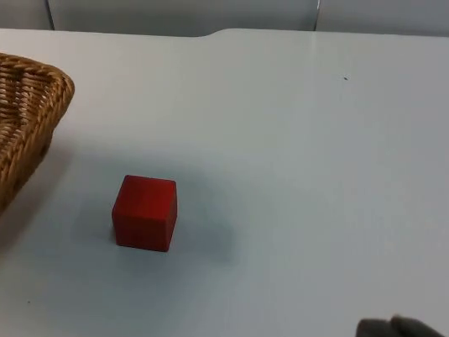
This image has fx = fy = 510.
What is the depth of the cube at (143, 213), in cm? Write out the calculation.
True size: about 6.6 cm
Edges: (139, 248), (149, 178)
Size in the image = sqrt((149 - 139)^2 + (248 - 178)^2) = 71 px
Distance = focal length * true size / size in the image = 510 * 6.6 / 71 = 47.4 cm
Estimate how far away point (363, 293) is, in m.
0.450
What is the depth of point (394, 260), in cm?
47.3
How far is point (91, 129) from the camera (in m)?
0.601
